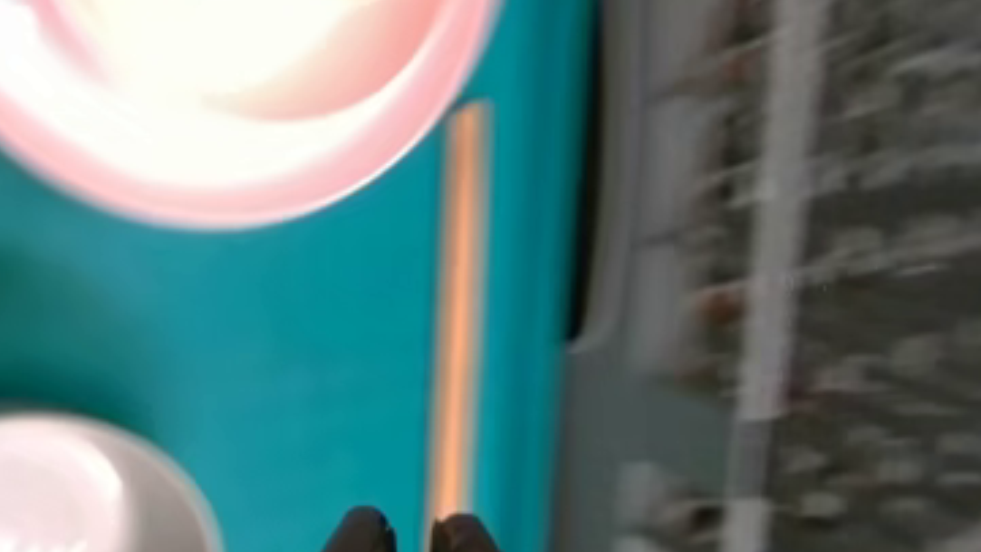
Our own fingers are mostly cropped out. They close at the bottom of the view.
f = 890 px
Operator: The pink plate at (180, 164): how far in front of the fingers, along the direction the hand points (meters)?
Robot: 0.172 meters
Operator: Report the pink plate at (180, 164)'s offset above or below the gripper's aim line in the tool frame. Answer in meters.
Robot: 0.023 meters down
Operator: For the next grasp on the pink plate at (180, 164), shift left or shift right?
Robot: left
